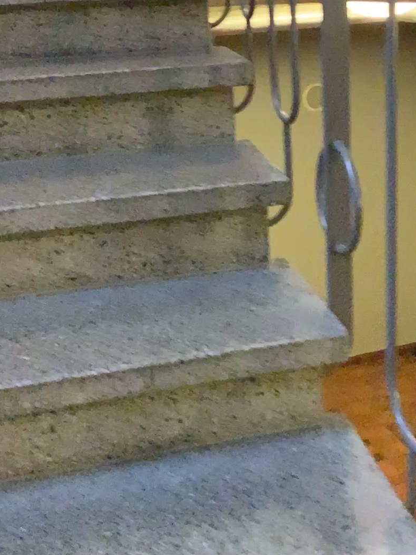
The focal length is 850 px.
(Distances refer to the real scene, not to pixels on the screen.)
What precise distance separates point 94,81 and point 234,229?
43cm

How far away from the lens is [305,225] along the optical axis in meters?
1.55

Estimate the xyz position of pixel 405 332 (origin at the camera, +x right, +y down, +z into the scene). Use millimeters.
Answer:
(349, 98, 1490)

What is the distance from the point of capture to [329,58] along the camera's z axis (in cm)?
121

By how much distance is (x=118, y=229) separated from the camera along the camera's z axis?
1484 millimetres

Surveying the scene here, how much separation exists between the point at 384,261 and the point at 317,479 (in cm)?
32

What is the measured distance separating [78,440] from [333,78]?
2.14ft

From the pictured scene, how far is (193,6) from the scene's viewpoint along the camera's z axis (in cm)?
196

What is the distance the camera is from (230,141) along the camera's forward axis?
1.72 metres

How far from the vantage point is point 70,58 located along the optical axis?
1.88 m

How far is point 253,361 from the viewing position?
1.25 metres

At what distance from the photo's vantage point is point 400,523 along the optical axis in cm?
111

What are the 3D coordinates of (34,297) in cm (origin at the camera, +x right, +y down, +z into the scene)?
(-29, 3, 147)

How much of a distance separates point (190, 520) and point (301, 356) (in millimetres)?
286

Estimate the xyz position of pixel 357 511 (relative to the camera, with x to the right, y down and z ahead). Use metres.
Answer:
(0.20, 0.31, 1.13)

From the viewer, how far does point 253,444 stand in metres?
1.31
